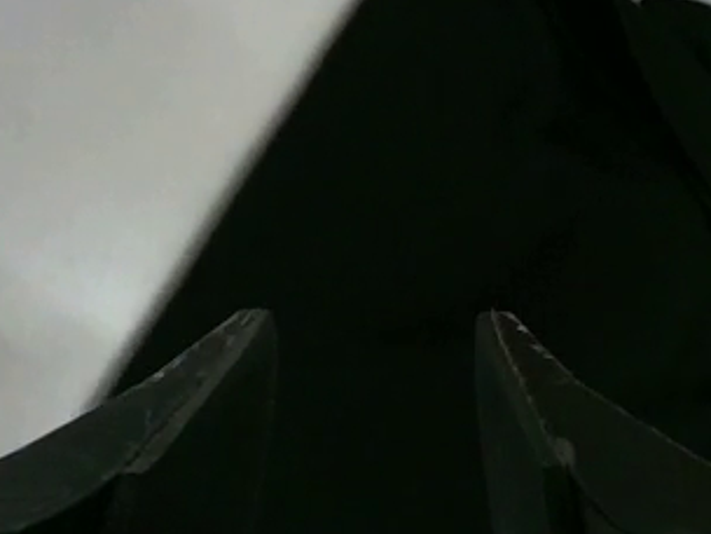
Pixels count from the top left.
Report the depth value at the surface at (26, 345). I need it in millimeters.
227 mm
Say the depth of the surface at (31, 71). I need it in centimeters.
23.2 cm
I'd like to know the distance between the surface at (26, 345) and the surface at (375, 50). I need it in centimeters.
13.6 cm
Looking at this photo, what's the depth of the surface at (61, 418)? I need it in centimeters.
23.0 cm
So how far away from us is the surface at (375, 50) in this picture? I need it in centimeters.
28.5 cm
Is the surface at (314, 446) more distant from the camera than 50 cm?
no
